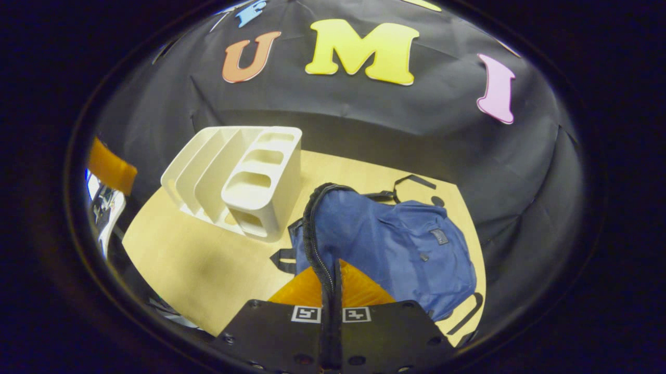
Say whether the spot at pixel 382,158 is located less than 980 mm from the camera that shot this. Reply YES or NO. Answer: YES
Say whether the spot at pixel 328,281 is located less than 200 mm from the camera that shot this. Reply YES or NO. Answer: YES
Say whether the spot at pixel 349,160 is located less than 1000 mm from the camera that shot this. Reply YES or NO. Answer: YES
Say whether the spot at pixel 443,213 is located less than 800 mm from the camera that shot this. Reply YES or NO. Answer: YES
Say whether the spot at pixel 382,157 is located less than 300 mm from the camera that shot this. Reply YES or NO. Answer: NO
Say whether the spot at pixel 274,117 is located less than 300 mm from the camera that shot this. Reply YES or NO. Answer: NO
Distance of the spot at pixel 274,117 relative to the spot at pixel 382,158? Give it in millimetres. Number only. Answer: 489
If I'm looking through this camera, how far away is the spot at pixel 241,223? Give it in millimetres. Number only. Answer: 362
